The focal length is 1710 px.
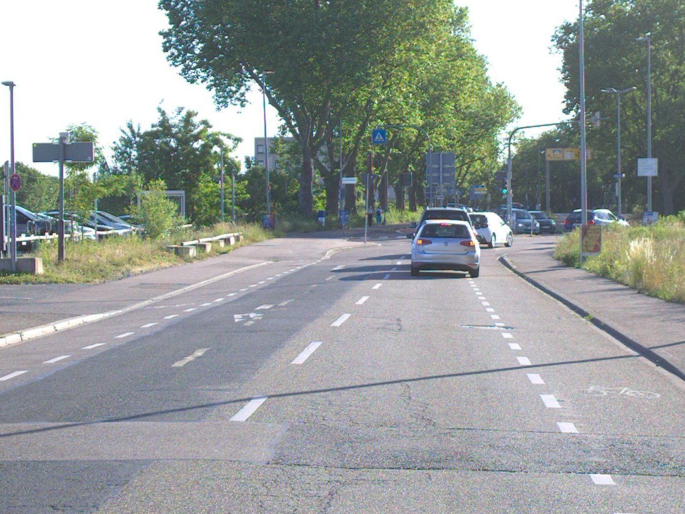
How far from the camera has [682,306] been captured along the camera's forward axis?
83.2 ft

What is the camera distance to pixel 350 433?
1164cm

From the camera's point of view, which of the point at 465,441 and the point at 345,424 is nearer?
the point at 465,441

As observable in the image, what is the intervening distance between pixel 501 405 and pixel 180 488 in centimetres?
450

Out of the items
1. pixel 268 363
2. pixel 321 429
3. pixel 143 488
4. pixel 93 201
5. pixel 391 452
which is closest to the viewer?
pixel 143 488

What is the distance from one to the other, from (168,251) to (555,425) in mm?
37390

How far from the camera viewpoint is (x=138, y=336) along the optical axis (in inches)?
801

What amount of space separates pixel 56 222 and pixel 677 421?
37.1 m

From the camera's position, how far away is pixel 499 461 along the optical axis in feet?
33.8

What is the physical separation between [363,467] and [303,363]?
6.00 m

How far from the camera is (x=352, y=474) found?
9.83 meters

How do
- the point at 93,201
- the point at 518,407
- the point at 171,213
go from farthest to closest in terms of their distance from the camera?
the point at 171,213 → the point at 93,201 → the point at 518,407

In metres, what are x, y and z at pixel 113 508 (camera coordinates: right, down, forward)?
(-1.18, 1.28, 8.78)

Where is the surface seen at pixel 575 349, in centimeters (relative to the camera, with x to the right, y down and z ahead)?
(254, 100, 1855)

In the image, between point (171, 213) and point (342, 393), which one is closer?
point (342, 393)

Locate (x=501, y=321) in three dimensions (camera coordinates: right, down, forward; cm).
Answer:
(211, 84, 2269)

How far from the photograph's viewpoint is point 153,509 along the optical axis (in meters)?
8.60

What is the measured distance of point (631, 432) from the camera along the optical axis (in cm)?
1192

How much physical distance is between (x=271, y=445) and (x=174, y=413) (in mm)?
1821

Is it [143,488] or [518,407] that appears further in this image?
[518,407]

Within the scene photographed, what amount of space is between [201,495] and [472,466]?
6.45 feet

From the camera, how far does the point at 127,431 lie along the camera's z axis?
1159 centimetres

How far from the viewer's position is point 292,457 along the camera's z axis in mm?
10371
